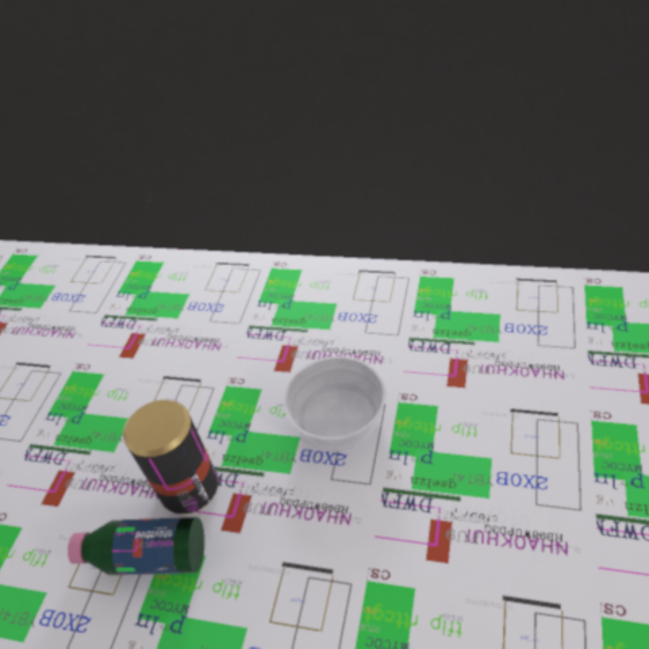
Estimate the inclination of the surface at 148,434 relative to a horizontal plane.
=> 0°
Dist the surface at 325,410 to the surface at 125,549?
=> 259 mm
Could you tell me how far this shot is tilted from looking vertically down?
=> 43°
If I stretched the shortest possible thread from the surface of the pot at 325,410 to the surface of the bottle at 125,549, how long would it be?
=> 132 mm
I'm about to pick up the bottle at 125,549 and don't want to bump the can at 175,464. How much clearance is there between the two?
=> 18 mm
